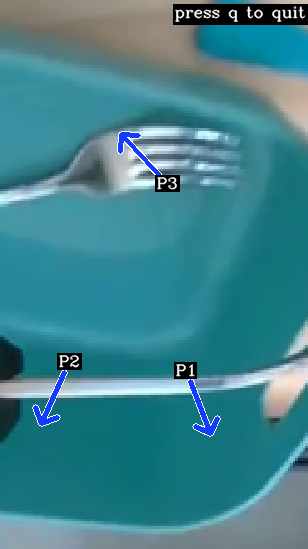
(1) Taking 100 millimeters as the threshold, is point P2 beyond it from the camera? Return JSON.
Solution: {"estimate": true}
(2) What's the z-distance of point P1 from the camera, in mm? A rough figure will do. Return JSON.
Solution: {"estimate_mm": 220}
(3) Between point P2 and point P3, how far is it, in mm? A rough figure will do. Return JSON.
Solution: {"estimate_mm": 108}
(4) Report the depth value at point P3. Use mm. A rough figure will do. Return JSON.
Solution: {"estimate_mm": 204}
